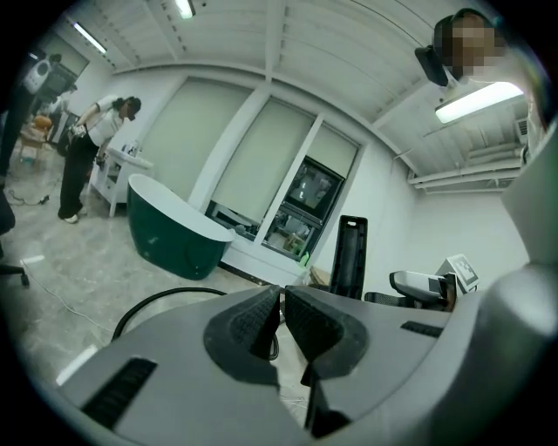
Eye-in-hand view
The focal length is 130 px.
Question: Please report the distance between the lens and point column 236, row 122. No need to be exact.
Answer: 142 centimetres.

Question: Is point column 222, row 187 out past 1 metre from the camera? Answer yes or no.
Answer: Yes.

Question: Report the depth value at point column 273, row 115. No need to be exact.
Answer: 161 centimetres.

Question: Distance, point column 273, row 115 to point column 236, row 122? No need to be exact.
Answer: 56 centimetres.

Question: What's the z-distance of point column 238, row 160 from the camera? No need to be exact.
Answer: 162 centimetres.

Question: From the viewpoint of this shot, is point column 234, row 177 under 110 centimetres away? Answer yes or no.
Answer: No.

